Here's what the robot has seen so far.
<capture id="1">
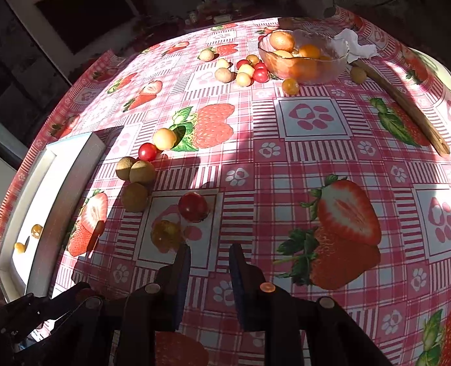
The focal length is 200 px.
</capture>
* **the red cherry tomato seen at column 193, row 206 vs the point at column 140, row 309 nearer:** The point at column 140, row 309.
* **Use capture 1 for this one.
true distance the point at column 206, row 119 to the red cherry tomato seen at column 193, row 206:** 11.9 cm.
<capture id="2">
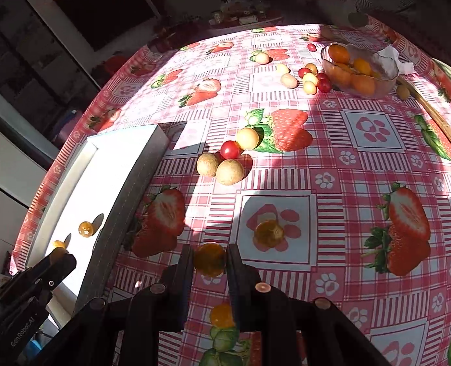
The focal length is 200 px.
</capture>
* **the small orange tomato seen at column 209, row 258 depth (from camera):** 11.0 cm.
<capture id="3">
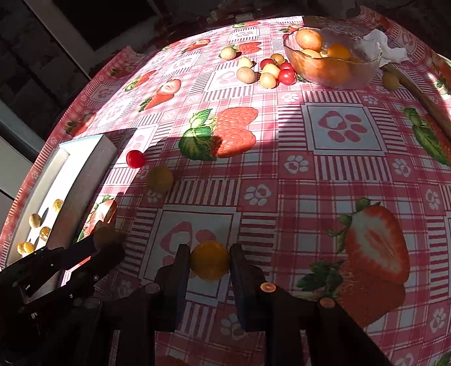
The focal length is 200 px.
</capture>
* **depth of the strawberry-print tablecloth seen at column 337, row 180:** 13.2 cm.
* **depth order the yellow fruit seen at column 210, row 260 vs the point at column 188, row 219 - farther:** The point at column 188, row 219.
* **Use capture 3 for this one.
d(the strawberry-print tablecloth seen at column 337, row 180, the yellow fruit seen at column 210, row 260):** 10.6 cm.
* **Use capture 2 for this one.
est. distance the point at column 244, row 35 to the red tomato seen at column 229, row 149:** 48.6 cm.
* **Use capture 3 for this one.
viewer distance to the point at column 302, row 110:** 18.1 cm.
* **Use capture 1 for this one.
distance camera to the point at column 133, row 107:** 29.2 cm.
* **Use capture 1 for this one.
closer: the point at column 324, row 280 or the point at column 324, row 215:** The point at column 324, row 280.
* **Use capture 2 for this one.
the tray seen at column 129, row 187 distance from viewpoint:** 20.6 cm.
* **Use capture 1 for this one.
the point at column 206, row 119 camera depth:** 22.2 cm.
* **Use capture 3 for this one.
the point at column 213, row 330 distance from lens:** 10.1 cm.
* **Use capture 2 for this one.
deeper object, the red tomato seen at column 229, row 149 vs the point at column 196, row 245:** The red tomato seen at column 229, row 149.
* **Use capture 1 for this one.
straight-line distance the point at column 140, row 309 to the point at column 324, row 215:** 13.0 cm.
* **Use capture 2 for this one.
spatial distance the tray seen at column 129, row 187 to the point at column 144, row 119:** 18.7 cm.
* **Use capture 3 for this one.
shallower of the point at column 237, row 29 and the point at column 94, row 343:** The point at column 94, row 343.
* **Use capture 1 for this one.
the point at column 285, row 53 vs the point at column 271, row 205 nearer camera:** The point at column 271, row 205.
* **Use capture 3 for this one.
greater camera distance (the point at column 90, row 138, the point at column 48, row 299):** The point at column 90, row 138.
